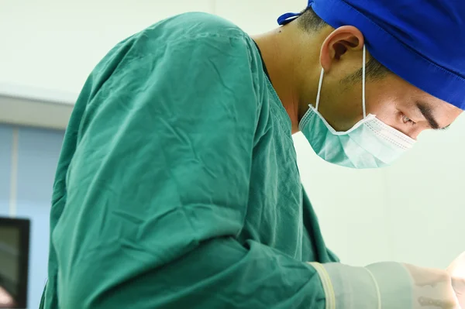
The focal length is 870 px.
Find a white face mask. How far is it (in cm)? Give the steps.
Position in the image: (356, 139)
Edges: (299, 123), (404, 151)
Apparent size = √((404 - 299)² + (151 - 123)²) = 109 px
Physical size ≈ 14.0 cm
Distance from the camera = focal length · physical size / apparent size = 870 · 14.0 / 109 = 111.7 cm
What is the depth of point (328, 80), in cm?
104.6
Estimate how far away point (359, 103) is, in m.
1.057
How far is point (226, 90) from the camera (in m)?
0.845
